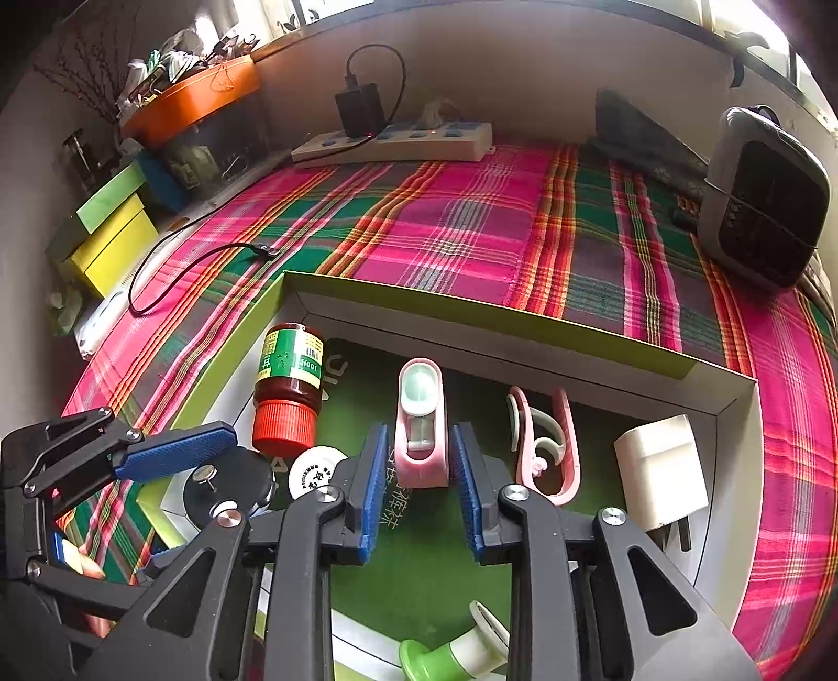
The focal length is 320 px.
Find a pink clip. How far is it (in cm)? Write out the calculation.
Location: (420, 454)
Endpoints: (396, 424), (445, 421)
Size in the image = sqrt((445 - 396)^2 + (424 - 421)^2) = 49 px
True size ≈ 1.8 cm
Depth = focal length * true size / size in the image = 320 * 1.8 / 49 = 11.8 cm
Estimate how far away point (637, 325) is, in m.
0.15
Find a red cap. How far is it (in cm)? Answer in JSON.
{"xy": [283, 426], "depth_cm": 11.5}
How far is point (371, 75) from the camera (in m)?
0.31
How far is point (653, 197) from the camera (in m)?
0.22
